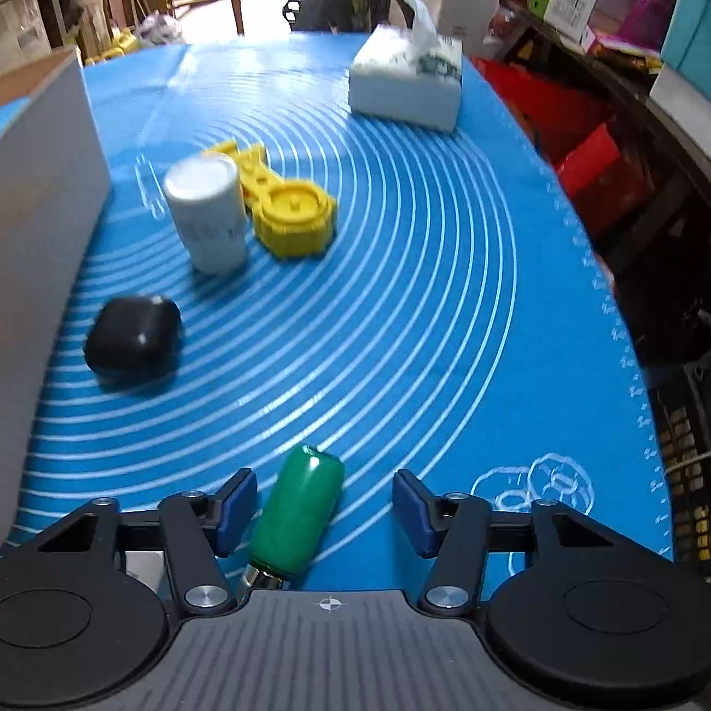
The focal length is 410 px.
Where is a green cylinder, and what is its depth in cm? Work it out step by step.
Position in the image: (299, 517)
Edges: (262, 508), (323, 536)
Size in pixels = √((323 - 262)² + (536 - 508)²) = 67 px
Real size ≈ 2.4 cm
Depth = focal length × real size / size in pixels = 410 × 2.4 / 67 = 14.7 cm
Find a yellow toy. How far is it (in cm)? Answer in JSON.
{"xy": [289, 210], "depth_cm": 20.4}
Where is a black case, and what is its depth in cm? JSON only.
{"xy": [134, 339], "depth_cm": 16.8}
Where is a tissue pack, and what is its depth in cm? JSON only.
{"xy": [406, 79], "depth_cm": 24.0}
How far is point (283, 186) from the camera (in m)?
0.207
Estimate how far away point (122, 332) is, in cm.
16.9
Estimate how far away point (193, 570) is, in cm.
6.5
